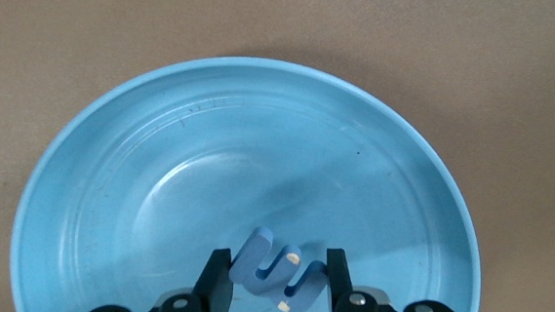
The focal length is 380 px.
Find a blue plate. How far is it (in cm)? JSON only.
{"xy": [201, 151], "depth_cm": 16.9}
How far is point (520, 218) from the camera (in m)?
0.179
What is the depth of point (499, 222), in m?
0.180
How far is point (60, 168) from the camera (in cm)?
15.4
